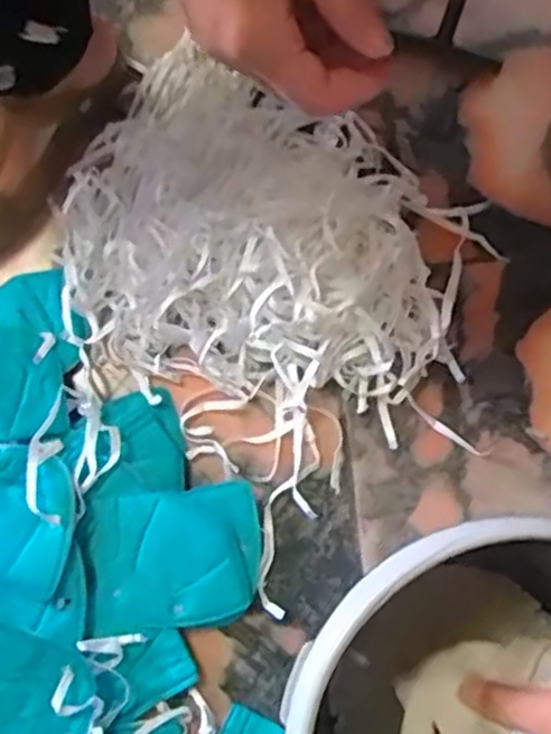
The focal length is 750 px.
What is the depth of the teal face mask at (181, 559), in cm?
61.0
